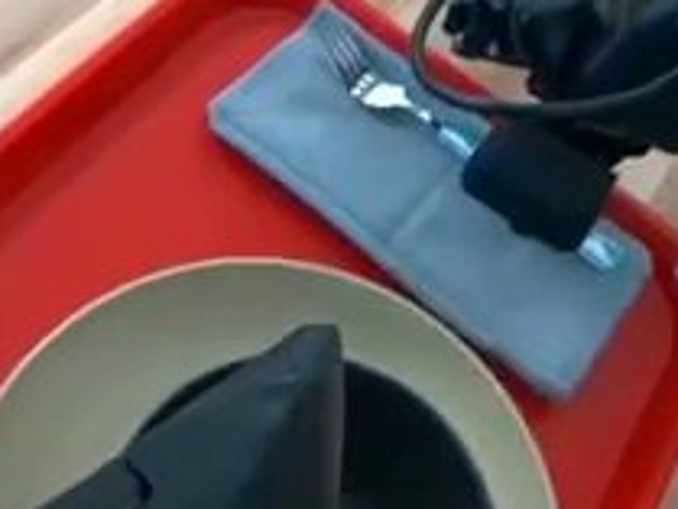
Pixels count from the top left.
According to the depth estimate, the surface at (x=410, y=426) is 428 millimetres from the camera.
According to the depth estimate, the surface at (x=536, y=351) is 538 millimetres from the camera.
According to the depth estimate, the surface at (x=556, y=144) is 475 millimetres from the camera.
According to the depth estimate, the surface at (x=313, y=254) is 545 millimetres from the camera.
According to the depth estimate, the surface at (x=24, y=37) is 560 millimetres from the camera.
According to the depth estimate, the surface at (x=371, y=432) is 435 millimetres from the camera.
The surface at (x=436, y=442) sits 425 millimetres from the camera.
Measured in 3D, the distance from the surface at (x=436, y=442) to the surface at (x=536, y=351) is 132 millimetres.
